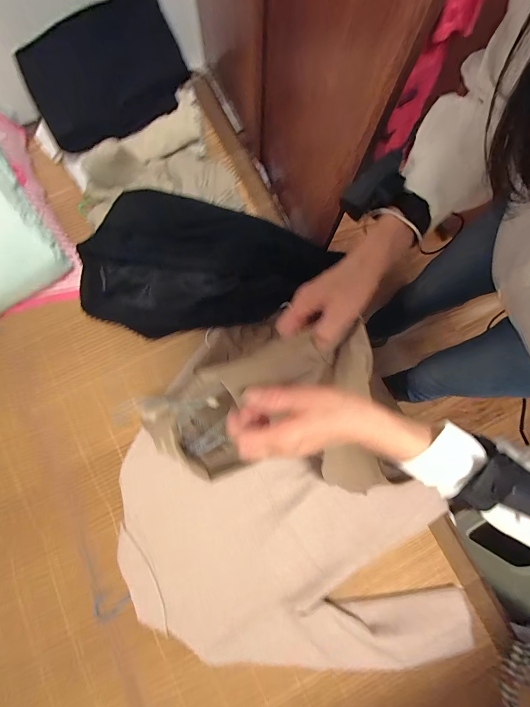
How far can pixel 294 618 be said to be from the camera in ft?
1.93

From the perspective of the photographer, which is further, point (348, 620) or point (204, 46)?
point (204, 46)

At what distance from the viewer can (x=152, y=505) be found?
66.4 centimetres

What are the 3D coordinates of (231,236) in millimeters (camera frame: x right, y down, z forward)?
(-74, -259, 680)

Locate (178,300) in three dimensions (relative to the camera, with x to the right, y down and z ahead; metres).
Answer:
(-0.183, -0.112, 0.654)

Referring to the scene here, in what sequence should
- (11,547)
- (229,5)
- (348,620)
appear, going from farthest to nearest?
(229,5) > (11,547) > (348,620)

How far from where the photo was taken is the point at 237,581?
621mm

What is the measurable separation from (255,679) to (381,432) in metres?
0.69

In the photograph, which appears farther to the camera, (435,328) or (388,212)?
(435,328)

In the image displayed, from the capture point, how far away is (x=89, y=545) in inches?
25.94

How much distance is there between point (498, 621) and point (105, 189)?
1.23m

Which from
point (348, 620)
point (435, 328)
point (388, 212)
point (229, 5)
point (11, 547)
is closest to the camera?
point (388, 212)

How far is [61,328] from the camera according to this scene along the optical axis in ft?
2.31

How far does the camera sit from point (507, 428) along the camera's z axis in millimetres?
1112

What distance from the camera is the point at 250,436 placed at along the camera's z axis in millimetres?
282

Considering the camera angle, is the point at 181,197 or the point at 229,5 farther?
the point at 229,5

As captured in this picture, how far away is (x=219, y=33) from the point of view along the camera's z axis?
0.92 m

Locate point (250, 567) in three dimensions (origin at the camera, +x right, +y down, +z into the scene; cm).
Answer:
(-3.0, 43.7, 63.0)

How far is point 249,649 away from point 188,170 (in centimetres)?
102.4

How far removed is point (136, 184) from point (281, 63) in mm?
413

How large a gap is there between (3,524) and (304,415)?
774 millimetres

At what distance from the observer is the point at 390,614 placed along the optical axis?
599mm

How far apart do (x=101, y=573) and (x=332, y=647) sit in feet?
1.58
